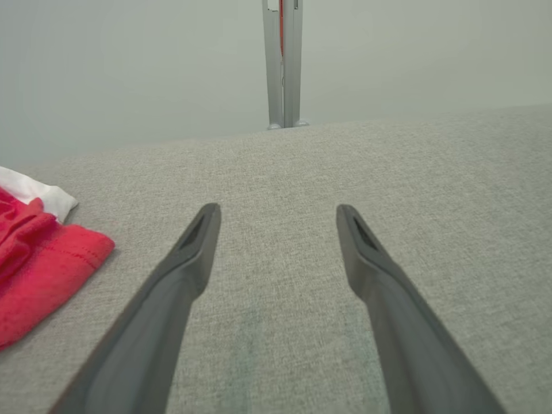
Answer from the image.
The distance between the lens and the spot at pixel (x=513, y=152) is 25.1 cm.
The z-distance from the camera to the spot at pixel (x=66, y=280) is 14.6 cm.
The depth of the spot at pixel (x=55, y=332) is 13.6 cm.
In camera coordinates, the spot at pixel (x=349, y=117) has a depth of 67.6 cm.
The distance separating the spot at pixel (x=513, y=152) and the spot at pixel (x=66, y=280) is roughly 35.7 cm.
Given the spot at pixel (x=194, y=344) and the spot at pixel (x=209, y=110), the farther one from the lens is the spot at pixel (x=209, y=110).
In camera coordinates, the spot at pixel (x=274, y=364) has a depth of 12.3 cm.
